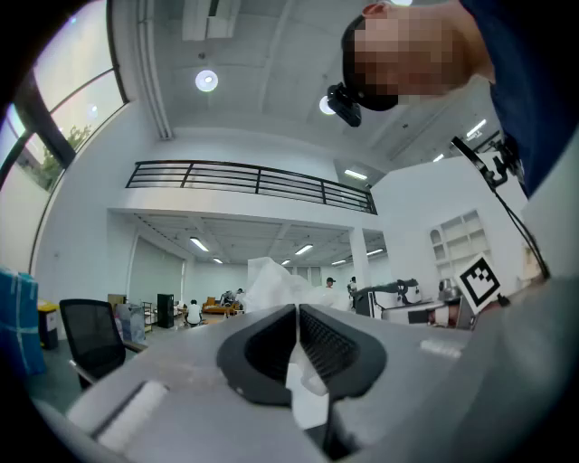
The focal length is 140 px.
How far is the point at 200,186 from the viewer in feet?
7.358

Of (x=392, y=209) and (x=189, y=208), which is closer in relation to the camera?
(x=189, y=208)

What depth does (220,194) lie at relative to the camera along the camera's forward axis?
6.961 feet

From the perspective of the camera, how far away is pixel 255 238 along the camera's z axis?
3734mm

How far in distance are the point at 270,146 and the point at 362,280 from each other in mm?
3913

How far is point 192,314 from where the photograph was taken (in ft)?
10.258

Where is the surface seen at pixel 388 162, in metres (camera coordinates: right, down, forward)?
(3.697, -2.876, 4.322)

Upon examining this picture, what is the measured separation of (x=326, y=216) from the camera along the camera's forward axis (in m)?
2.602

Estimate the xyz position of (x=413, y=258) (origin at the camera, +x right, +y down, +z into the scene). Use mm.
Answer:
(2309, 432, 2110)

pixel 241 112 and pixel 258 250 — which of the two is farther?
pixel 258 250

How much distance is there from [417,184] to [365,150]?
9.131 feet

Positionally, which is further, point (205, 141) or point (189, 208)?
point (205, 141)

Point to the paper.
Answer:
[272, 285]

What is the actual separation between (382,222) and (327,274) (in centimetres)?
376.5

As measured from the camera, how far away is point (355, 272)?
2.623 meters

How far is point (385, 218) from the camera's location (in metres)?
2.864

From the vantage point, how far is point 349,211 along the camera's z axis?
284.2cm

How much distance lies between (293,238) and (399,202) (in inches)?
109.82
